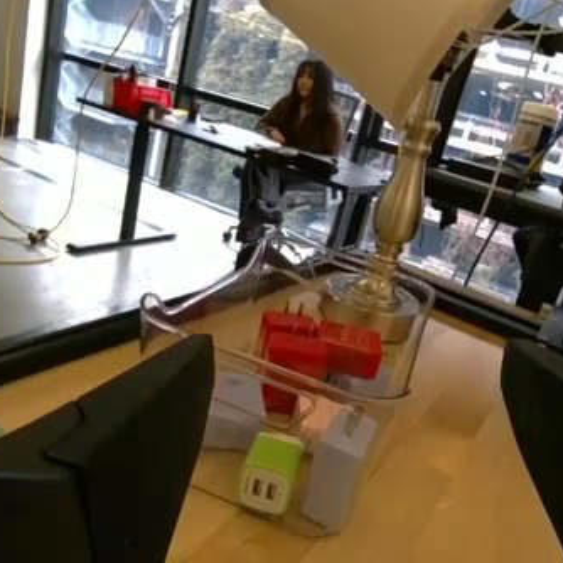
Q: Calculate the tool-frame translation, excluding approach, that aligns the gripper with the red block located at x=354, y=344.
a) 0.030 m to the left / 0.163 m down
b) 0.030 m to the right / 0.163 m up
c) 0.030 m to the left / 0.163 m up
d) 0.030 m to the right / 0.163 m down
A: d)
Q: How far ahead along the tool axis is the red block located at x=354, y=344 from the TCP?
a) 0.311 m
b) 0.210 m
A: a)
